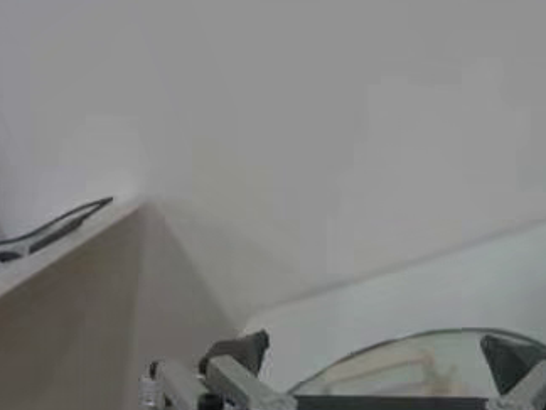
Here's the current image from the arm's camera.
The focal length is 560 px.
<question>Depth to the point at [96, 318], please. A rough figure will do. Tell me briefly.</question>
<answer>Seen from the camera, the point at [96, 318] lies at a depth of 824 millimetres.</answer>
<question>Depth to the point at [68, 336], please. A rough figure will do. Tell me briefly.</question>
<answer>Seen from the camera, the point at [68, 336] lies at a depth of 841 millimetres.</answer>
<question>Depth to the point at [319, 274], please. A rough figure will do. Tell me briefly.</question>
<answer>Seen from the camera, the point at [319, 274] lies at a depth of 738 millimetres.</answer>
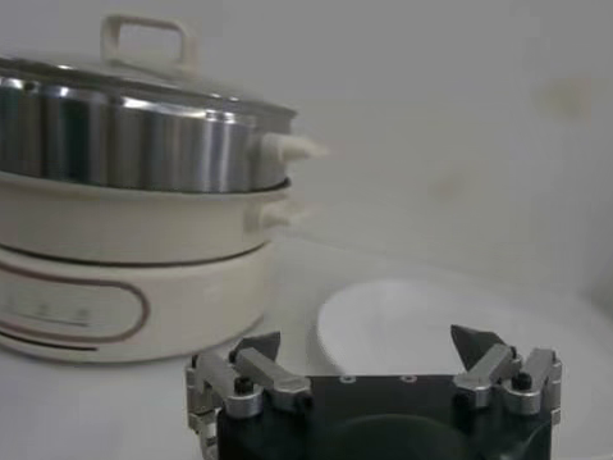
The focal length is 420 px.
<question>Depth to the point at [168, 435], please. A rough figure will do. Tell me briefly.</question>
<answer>Seen from the camera, the point at [168, 435] lies at a depth of 294 millimetres.</answer>
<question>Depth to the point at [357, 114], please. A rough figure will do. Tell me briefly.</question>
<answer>Seen from the camera, the point at [357, 114] lies at a depth of 735 millimetres.</answer>
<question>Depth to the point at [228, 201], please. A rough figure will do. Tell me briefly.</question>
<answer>Seen from the camera, the point at [228, 201] lies at a depth of 349 millimetres.</answer>
